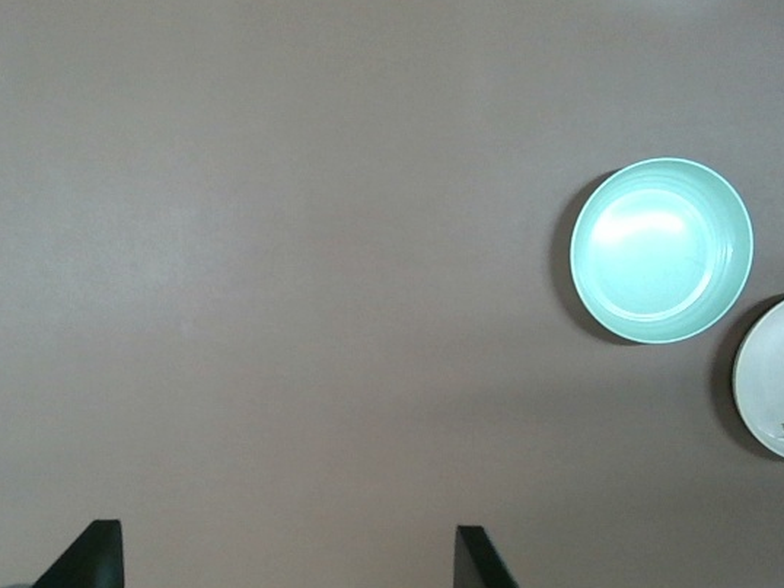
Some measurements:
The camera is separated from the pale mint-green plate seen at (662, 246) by 62.0 centimetres.
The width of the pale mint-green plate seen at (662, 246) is 19.4 centimetres.
